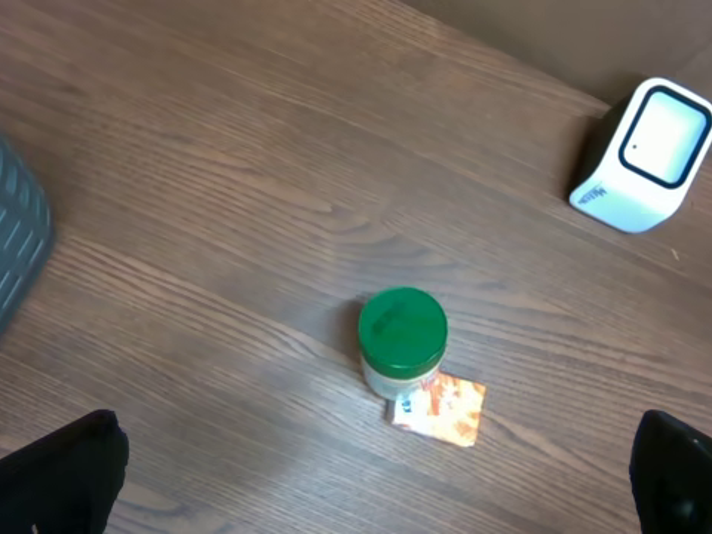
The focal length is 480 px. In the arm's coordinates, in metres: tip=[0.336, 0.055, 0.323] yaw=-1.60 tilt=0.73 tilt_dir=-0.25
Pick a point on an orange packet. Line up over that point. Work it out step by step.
Orange packet: pixel (436, 410)
Going straight down, the gripper lands at: (279, 403)
Error right in the image ≈ 0.130 m
Error up in the image ≈ -0.004 m
Image right, in the arm's axes = (cos(yaw), sin(yaw)) = (cos(-1.60), sin(-1.60)) = (-0.029, -1.000)
Image up, in the arm's axes = (-sin(yaw), cos(yaw)) = (1.000, -0.029)
Move = error right · image right + error up · image up = 0.130 · (-0.029, -1.000) + (-0.004) · (1.000, -0.029) = (-0.008, -0.130) m
New position = tip + move = (0.336, 0.055) + (-0.008, -0.130) = (0.328, -0.075) m
Distance to move = √((-0.008)² + (-0.130)²) = 0.130 m
Lined up to begin with (within 0.02 m)? 0.130 ≥ 0.02, so no
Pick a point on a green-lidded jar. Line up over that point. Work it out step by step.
Green-lidded jar: pixel (404, 321)
Going straight down, the gripper lands at: (279, 403)
Error right in the image ≈ 0.084 m
Error up in the image ≈ 0.060 m
Image right, in the arm's axes = (cos(yaw), sin(yaw)) = (cos(-1.60), sin(-1.60)) = (-0.029, -1.000)
Image up, in the arm's axes = (-sin(yaw), cos(yaw)) = (1.000, -0.029)
Move = error right · image right + error up · image up = 0.084 · (-0.029, -1.000) + 0.060 · (1.000, -0.029) = (0.058, -0.086) m
New position = tip + move = (0.336, 0.055) + (0.058, -0.086) = (0.394, -0.031) m
Distance to move = √(0.058² + (-0.086)²) = 0.104 m
Lined up to begin with (within 0.02 m)? 0.104 ≥ 0.02, so no
